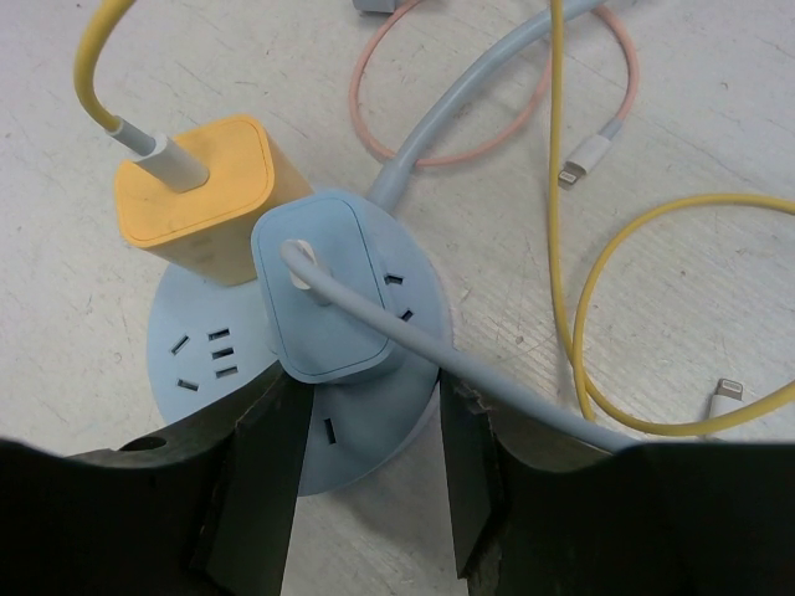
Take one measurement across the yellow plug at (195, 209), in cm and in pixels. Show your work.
Actual size ≈ 4.2 cm
Endpoints: (163, 258), (255, 120)
Size in the image = √((255 − 163)² + (258 − 120)²) = 166 px
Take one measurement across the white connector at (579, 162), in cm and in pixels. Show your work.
Actual size ≈ 2.3 cm
Endpoints: (558, 183), (605, 137)
Size in the image = √((605 − 558)² + (183 − 137)²) = 66 px
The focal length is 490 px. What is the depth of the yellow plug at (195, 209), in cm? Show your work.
Depth = focal length × actual size ÷ size in the image = 490 × 4.2 ÷ 166 = 12.4 cm
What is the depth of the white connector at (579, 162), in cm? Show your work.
Depth = focal length × actual size ÷ size in the image = 490 × 2.3 ÷ 66 = 17.1 cm
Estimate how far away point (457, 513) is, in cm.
11.5
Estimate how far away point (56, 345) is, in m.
0.194
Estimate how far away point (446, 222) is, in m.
0.173
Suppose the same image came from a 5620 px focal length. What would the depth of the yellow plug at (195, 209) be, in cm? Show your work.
Depth = focal length × actual size ÷ size in the image = 5620 × 4.2 ÷ 166 = 142.2 cm
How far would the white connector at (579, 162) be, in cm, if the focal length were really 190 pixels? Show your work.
Depth = focal length × actual size ÷ size in the image = 190 × 2.3 ÷ 66 = 6.6 cm
